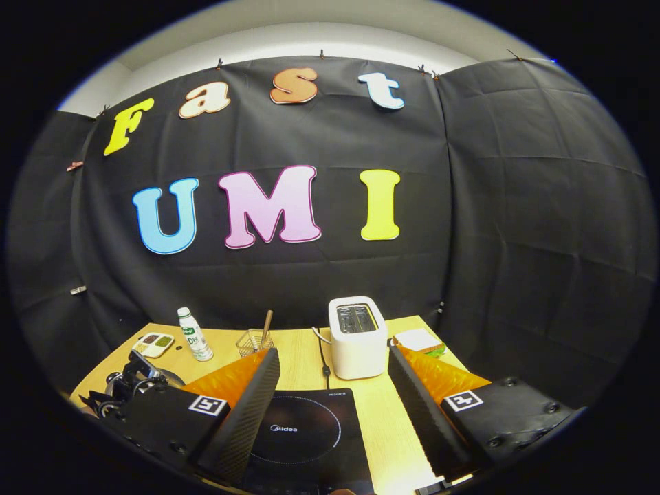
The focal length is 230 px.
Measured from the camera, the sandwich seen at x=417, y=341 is 0.51 m away.
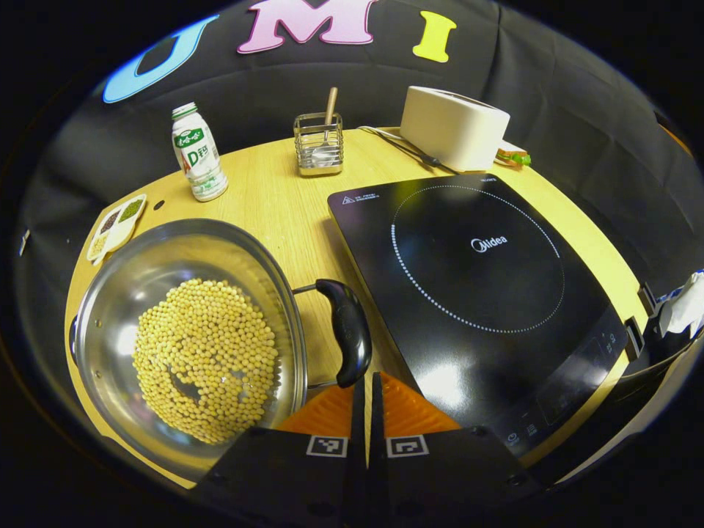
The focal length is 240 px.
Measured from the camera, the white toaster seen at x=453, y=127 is 0.30 m away.
